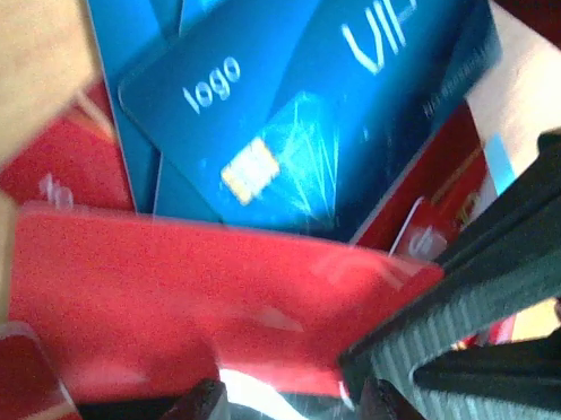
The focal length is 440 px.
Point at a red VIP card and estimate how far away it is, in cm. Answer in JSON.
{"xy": [140, 305], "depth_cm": 8.1}
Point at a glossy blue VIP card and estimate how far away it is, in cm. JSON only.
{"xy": [296, 102], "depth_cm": 8.8}
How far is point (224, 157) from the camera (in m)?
0.082
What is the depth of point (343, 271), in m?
0.098
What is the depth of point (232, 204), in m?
0.086
